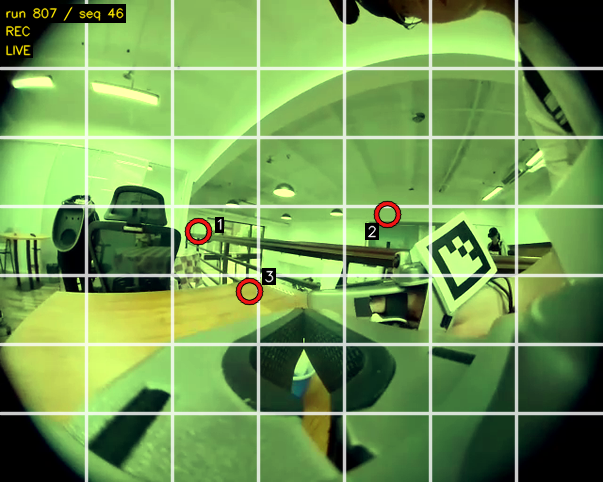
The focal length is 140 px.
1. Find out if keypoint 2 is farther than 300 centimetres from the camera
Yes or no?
Yes.
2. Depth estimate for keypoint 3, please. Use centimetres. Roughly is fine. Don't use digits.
Sixty-one centimetres.
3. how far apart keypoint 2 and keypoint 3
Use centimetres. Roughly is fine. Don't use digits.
Six hundred forty-eight centimetres.
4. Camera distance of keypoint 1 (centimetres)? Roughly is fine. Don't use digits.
Five hundred twenty centimetres.
